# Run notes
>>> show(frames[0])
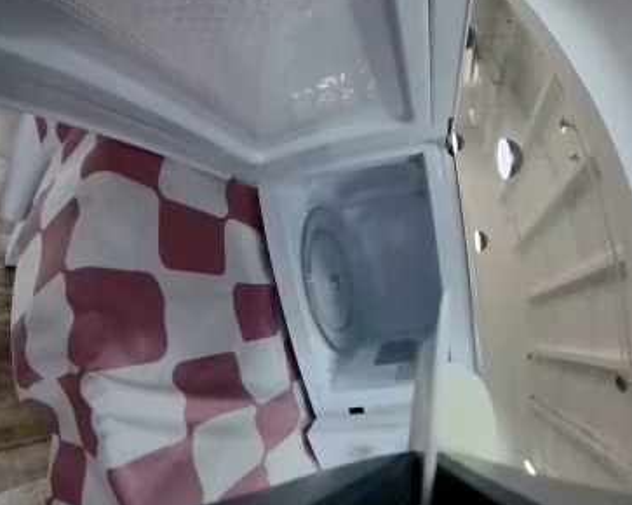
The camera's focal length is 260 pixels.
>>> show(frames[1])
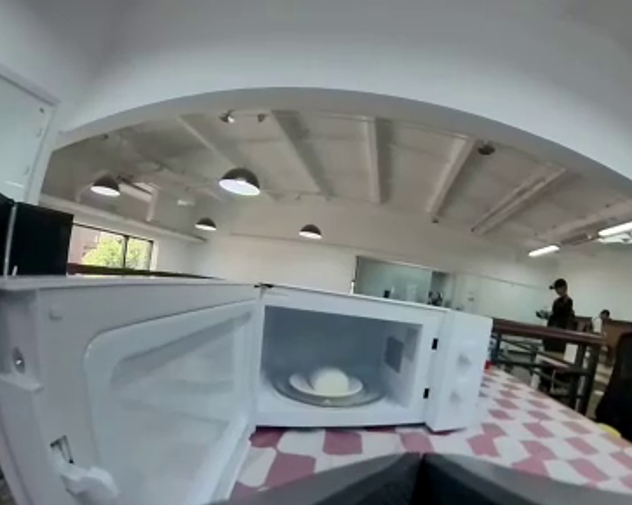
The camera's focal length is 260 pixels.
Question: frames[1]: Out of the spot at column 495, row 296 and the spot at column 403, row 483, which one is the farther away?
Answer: the spot at column 495, row 296

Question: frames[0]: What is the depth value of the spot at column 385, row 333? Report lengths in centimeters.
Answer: 53.2cm

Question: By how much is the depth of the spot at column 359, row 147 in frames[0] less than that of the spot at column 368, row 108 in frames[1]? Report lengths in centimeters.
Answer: 123.3cm

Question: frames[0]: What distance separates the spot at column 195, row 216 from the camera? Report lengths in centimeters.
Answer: 27.2cm

